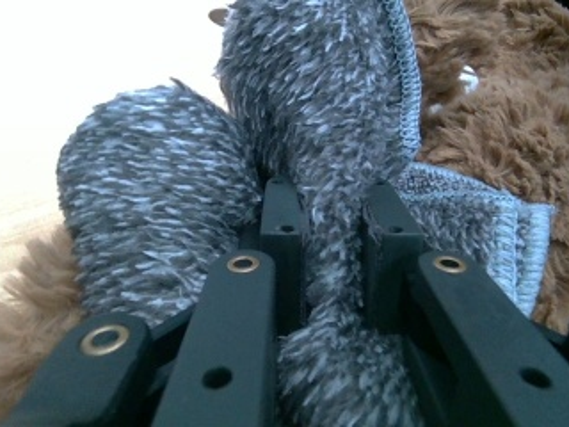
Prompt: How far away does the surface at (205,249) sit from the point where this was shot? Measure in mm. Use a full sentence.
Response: Seen from the camera, the surface at (205,249) lies at a depth of 103 millimeters.

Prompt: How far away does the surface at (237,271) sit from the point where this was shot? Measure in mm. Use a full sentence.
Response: Seen from the camera, the surface at (237,271) lies at a depth of 75 millimeters.

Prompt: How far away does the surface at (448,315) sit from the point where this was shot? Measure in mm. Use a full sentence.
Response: Seen from the camera, the surface at (448,315) lies at a depth of 62 millimeters.

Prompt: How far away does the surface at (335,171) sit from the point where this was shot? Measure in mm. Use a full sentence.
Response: Seen from the camera, the surface at (335,171) lies at a depth of 97 millimeters.

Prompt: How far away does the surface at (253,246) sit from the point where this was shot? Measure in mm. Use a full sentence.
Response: Seen from the camera, the surface at (253,246) lies at a depth of 93 millimeters.

